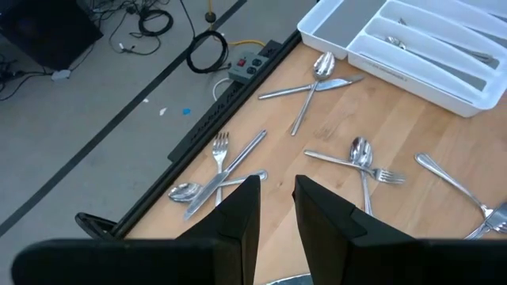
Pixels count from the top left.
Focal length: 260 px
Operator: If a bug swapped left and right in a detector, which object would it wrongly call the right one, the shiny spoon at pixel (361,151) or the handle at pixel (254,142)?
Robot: the handle
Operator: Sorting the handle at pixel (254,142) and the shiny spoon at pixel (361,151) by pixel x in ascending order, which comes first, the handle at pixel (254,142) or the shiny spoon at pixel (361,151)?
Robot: the handle
